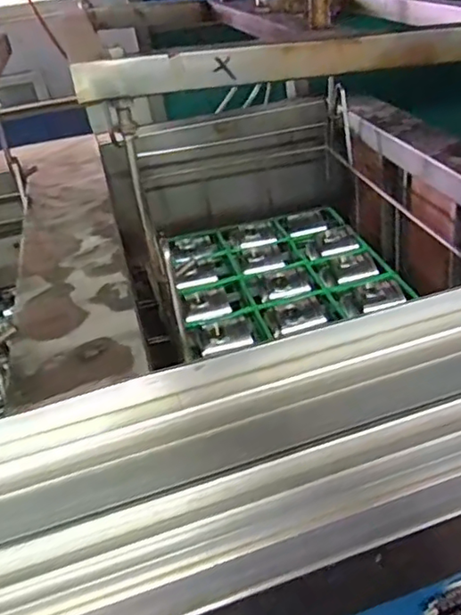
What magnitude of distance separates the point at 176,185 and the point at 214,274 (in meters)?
0.37

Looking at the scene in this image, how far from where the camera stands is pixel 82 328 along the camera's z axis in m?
0.77

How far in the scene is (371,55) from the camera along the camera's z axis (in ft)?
2.00

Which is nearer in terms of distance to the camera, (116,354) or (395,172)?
(116,354)

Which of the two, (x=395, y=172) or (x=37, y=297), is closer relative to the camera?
(x=37, y=297)

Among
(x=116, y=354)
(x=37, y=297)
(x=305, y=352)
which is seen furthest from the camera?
(x=37, y=297)

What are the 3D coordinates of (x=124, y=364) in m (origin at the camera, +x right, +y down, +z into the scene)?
(-0.122, 0.064, 0.692)

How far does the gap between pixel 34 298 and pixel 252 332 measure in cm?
42.6

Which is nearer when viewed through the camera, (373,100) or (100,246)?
(100,246)

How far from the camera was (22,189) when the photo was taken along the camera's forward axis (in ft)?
3.99

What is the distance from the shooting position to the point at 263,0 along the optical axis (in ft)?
2.88

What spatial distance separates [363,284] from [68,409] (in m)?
0.95

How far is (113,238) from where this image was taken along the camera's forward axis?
1.00 meters

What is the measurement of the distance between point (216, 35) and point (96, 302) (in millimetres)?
645

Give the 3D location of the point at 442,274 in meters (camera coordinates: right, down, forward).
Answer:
(0.440, -0.071, 1.167)

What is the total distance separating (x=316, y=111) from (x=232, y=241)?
1.307 feet

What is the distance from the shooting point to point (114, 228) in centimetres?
101.7

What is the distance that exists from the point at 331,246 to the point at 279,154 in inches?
12.86

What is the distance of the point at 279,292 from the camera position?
1219 millimetres

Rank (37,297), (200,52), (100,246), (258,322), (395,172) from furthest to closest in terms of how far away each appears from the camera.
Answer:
1. (395,172)
2. (258,322)
3. (100,246)
4. (37,297)
5. (200,52)

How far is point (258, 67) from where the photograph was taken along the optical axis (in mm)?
605

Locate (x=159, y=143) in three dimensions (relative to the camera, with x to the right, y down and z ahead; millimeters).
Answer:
(-182, -424, 1496)

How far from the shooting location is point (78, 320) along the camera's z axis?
0.78m
